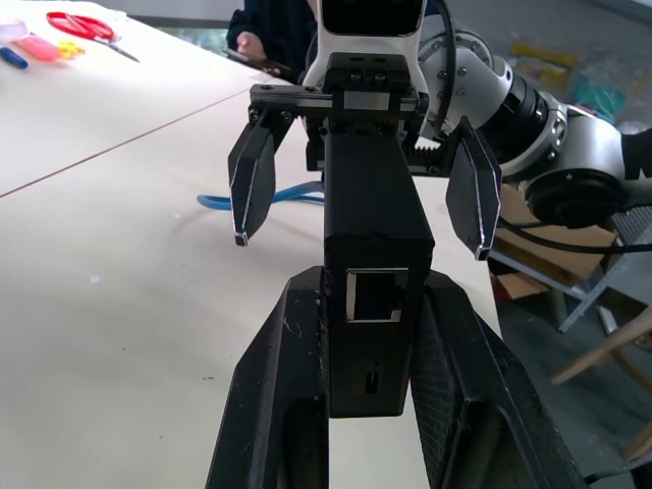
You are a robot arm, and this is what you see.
Query: Report the depth value at the spot at pixel (257, 347). Report lengths in millimeters. Just the number.
Result: 68
Query: which is nearer, the spot at pixel (77, 16) or the spot at pixel (406, 310)
Result: spot at pixel (406, 310)
Query: What's the as-the-crow-flies distance from the spot at pixel (275, 335) to the spot at pixel (158, 150) in millimeters? Just the number.
Result: 352
Query: Depth comparison between the spot at pixel (502, 368) and the spot at pixel (158, 150): which is farther?
Result: spot at pixel (158, 150)
Query: I want the one farther from the camera, the spot at pixel (275, 335) or the spot at pixel (256, 100).
Result: spot at pixel (256, 100)
